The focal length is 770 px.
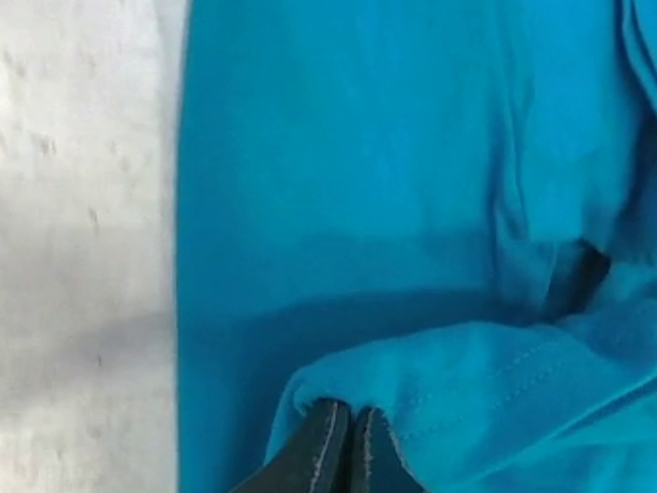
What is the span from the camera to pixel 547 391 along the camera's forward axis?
18.6 centimetres

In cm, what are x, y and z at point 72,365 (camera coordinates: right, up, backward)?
(-5.6, -2.6, -16.9)

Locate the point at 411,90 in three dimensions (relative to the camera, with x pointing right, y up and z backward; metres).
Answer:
(0.021, 0.038, -0.194)

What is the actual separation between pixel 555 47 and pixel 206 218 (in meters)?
0.108

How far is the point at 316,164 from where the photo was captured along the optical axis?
0.185 m

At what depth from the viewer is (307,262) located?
0.624 ft

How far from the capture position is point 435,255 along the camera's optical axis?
21.0cm

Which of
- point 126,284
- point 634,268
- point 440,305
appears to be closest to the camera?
point 126,284

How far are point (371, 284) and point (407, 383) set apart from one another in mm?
31

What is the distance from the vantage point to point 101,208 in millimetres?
164

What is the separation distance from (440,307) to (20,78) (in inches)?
4.73

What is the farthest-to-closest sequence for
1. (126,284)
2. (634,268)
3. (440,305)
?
1. (634,268)
2. (440,305)
3. (126,284)

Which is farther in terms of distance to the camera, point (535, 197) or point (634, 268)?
point (634, 268)

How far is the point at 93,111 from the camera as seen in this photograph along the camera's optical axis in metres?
0.159

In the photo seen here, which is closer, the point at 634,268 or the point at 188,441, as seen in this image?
the point at 188,441

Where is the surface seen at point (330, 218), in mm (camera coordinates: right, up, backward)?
(1, 6, -190)

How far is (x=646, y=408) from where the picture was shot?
0.207 meters

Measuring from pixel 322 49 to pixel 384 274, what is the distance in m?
0.059

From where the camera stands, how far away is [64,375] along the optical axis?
0.169 m

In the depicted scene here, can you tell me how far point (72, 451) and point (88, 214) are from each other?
0.181 feet

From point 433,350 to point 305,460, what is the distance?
0.283 ft

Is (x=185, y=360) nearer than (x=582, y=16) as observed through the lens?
Yes

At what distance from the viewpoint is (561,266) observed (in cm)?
23.1
